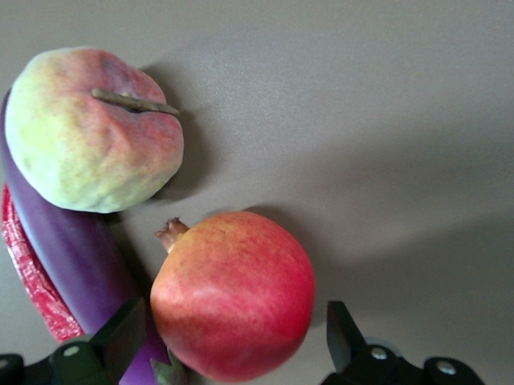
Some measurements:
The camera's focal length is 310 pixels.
Getting the peach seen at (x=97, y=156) to the pomegranate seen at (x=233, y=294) means moving it which way on screen, right or left? -> right
Answer right or left: which side of the gripper is the eggplant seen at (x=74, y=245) on in the image? -> left
Up or down in the image: which way must the eggplant move to reach the peach? -> up
